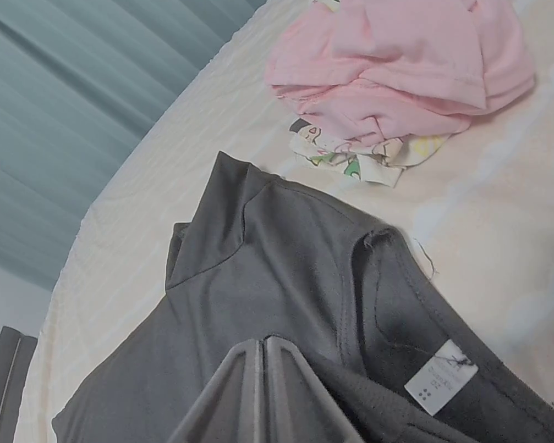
pixel column 59, row 233 vs pixel column 187, row 388 nearer: pixel column 187, row 388
depth reading for pixel column 485, row 221 (inches): 5.5
distance camera to pixel column 122, row 236 (inches): 23.0
camera range to pixel column 202, row 293 (inches): 10.5
